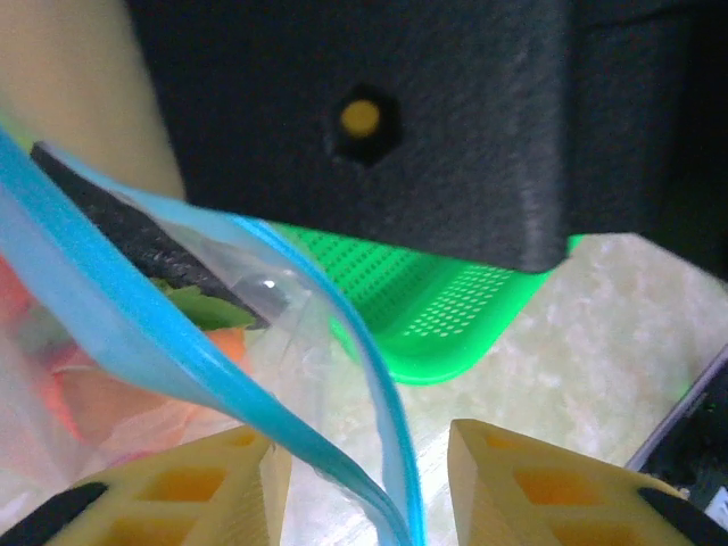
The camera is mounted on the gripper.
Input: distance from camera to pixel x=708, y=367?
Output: Maybe 49.8 cm.
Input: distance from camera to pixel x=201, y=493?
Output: Maybe 7.3 cm.
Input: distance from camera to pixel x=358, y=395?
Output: Maybe 35.4 cm.
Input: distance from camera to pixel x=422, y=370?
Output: Maybe 27.4 cm.
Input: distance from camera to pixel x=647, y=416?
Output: Maybe 45.0 cm.
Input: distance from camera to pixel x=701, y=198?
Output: Maybe 4.3 cm.
